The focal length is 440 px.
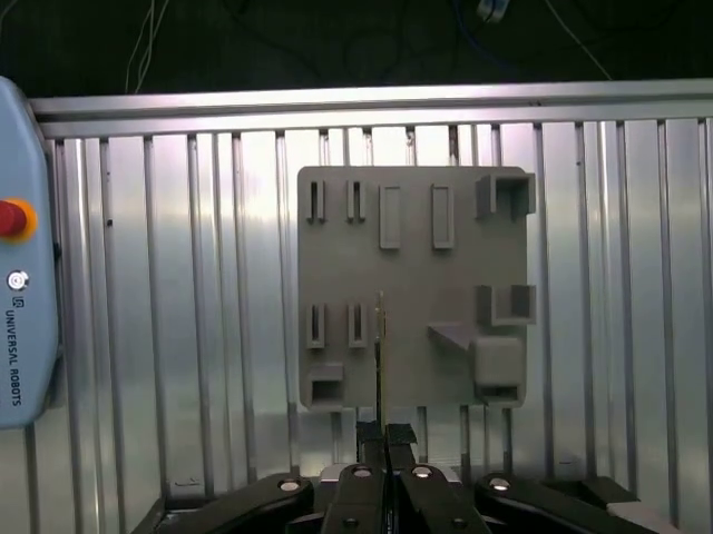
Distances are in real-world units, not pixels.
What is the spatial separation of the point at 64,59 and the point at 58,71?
0.04 meters

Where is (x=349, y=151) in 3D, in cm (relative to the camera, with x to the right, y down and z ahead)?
(-0.5, -11.2, 40.4)

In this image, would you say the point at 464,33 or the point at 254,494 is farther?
the point at 464,33

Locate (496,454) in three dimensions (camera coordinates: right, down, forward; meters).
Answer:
(0.132, 0.169, 0.410)

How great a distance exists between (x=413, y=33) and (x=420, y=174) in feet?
3.31

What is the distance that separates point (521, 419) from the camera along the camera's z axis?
41.1 centimetres

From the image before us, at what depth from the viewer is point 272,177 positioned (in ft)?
1.32

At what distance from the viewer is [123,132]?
1.302 ft

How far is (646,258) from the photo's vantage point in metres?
0.41

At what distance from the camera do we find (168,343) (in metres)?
0.40

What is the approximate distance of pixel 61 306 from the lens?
1.298 ft

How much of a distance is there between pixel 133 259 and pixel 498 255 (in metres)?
0.33

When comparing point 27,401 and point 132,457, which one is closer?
point 27,401

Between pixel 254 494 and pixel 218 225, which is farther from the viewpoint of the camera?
pixel 218 225

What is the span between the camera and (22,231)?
36.1 cm

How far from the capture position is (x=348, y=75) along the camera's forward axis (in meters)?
1.21

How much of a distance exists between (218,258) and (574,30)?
130.6cm
